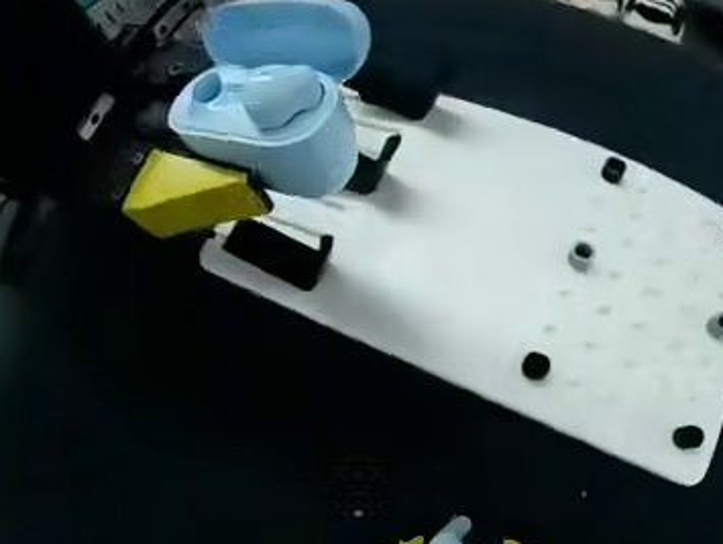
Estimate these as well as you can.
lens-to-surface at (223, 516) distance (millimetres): 194
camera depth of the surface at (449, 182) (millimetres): 227
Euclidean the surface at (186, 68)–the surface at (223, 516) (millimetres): 204
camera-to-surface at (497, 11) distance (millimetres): 306
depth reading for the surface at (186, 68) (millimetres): 123
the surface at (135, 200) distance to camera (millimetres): 107
